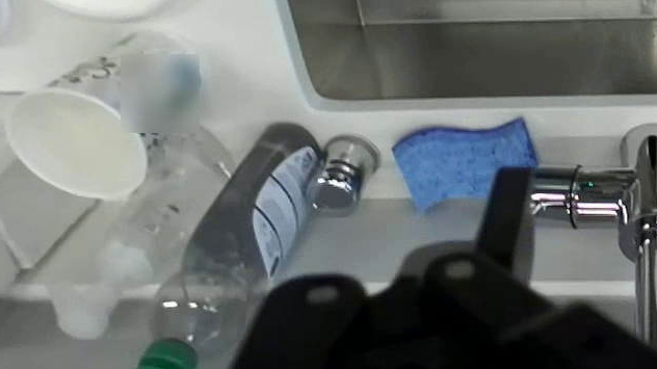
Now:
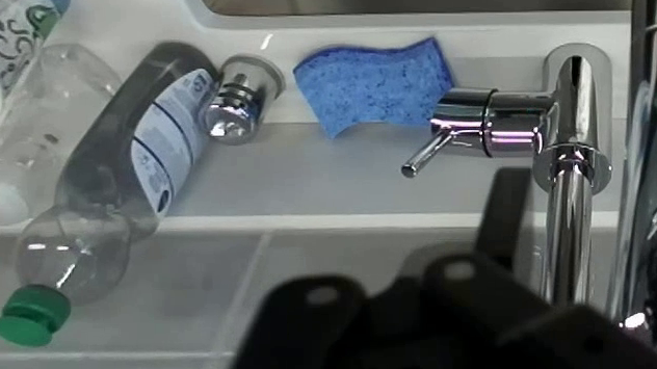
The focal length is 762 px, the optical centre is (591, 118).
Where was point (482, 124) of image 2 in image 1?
[569, 197]
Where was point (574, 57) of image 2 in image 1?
[650, 136]
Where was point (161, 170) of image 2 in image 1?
[275, 238]
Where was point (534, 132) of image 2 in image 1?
[619, 204]
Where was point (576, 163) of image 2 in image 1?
out of view
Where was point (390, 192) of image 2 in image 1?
hidden
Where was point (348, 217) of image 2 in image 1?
hidden
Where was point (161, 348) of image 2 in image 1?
out of view
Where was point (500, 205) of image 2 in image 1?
on the gripper
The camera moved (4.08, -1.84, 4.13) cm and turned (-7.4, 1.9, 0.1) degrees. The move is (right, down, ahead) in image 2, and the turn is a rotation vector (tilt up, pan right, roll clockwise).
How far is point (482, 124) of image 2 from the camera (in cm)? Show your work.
Same point in image 1: (569, 197)
Lens distortion: small
Corrected for the turn = (569, 197) rotated by (7.4, -1.9, -0.1) degrees = (544, 98)
Disparity in x = 544 - 482 = 62 px
Pixels from centre = 544 - 591 = -47 px
Depth = (focal length * move right - pixels from centre * move ahead) / disparity = (762 * 4.08 - (-47) * 4.13) / 62 = (3108.96 - (-194.11)) / 62 = 3303.07 / 62 = 53.3 cm
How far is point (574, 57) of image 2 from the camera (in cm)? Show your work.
Same point in image 1: (650, 136)
Lens distortion: small
Corrected for the turn = (650, 136) rotated by (7.4, -1.9, -0.1) degrees = (625, 37)
Disparity in x = 625 - 574 = 51 px
Pixels from centre = 625 - 591 = 34 px
Depth = (focal length * move right - pixels from centre * move ahead) / disparity = (762 * 4.08 - 34 * 4.13) / 51 = (3108.96 - 140.42) / 51 = 2968.54 / 51 = 58.2 cm
